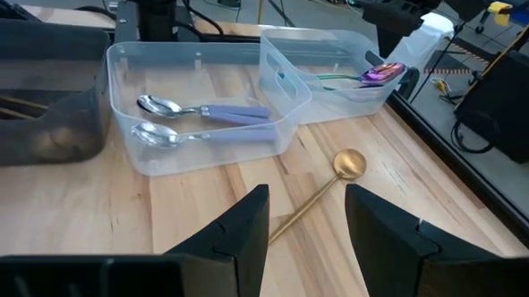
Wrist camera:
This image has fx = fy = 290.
Q1. Hooking the dark grey tray located at column 52, row 54 and towing it leftward across the picture would take it which way, toward the centre or away from the centre?
A1. away from the centre

Q2. Trimming one side off the image so that the dark grey tray located at column 52, row 54 is cut out, which side goes, the left or right?
A2. left

